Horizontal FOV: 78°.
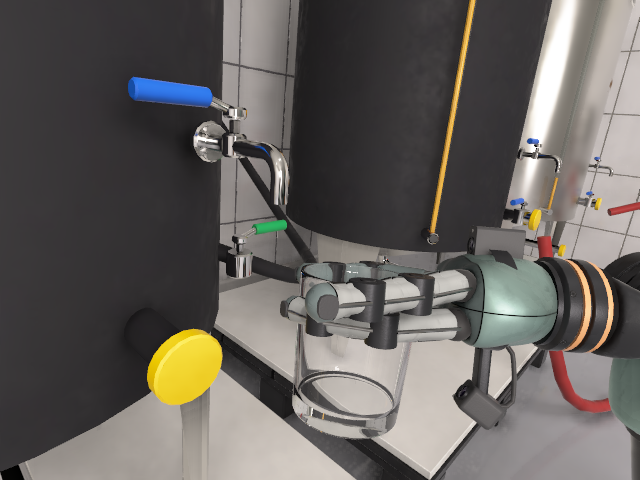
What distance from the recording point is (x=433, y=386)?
1.041 meters

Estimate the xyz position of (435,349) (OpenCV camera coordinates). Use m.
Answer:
(0.356, 0.338, 1.220)

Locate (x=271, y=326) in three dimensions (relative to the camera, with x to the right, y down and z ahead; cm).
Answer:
(-15.5, 27.7, 126.7)

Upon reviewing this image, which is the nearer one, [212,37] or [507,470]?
[212,37]

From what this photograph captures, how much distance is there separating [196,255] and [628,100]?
100.51 inches

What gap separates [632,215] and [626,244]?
16.3cm

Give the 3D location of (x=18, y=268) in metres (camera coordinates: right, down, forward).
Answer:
(-0.210, 0.020, 0.275)

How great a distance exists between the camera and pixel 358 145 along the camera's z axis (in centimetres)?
95.1

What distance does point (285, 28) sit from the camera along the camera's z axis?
1652mm

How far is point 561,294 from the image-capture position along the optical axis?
23.2 centimetres

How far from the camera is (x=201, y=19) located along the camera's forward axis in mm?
382

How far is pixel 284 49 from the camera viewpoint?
167.5 cm

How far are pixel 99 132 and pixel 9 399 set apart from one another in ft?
0.685

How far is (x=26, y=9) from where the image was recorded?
0.245m

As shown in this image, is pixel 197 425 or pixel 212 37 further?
pixel 197 425

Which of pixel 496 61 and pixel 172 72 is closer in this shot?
pixel 172 72

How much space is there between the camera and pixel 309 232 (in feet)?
6.866

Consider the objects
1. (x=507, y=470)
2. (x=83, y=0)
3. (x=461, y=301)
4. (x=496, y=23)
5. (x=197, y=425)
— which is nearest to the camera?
(x=461, y=301)

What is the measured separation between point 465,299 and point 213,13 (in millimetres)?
383

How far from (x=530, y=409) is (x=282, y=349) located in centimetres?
78.7

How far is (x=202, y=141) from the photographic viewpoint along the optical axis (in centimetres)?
37.6

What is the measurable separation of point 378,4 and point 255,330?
3.075 ft

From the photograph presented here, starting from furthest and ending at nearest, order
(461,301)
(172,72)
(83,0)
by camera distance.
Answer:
(172,72), (83,0), (461,301)
